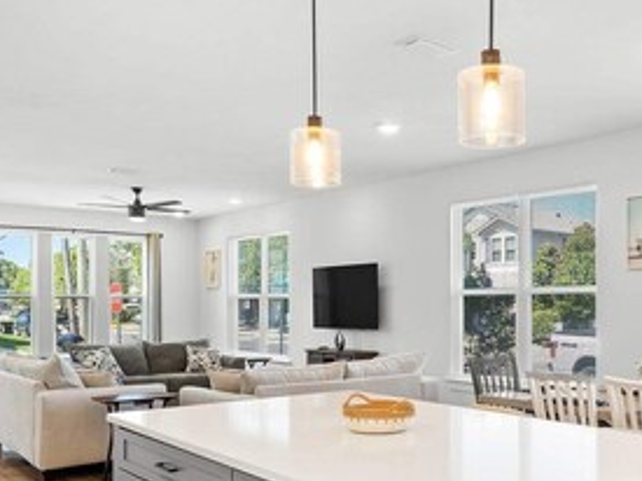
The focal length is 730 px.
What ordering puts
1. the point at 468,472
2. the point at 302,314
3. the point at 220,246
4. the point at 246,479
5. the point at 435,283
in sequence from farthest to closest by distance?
the point at 220,246, the point at 302,314, the point at 435,283, the point at 246,479, the point at 468,472

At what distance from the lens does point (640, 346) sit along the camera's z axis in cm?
505

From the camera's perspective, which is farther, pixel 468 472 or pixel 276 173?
pixel 276 173

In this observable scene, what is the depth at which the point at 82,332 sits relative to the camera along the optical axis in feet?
35.7

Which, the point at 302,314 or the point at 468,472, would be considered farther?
the point at 302,314

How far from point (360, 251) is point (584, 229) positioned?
296 cm

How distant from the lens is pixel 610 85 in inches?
167

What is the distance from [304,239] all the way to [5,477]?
14.0ft

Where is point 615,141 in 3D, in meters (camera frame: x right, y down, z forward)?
(2.27, -0.77, 5.38)

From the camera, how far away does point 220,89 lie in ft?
15.9

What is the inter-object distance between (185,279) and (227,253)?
1044mm

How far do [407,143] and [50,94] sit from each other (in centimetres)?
256

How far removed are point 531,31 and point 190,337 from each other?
9.01m

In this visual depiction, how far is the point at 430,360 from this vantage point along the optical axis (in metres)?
7.05

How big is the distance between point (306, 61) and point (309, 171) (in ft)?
5.41

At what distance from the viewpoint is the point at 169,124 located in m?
5.79

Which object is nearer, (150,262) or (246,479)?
(246,479)

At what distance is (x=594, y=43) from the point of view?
11.8 ft

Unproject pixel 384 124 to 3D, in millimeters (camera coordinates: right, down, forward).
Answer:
(496, -842, 5481)

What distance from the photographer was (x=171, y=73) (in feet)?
14.9

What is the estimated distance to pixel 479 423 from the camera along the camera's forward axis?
251 cm

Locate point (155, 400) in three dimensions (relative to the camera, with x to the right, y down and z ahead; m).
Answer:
(-1.25, 1.27, 5.97)

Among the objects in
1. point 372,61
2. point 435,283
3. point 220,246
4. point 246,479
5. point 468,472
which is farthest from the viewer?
point 220,246
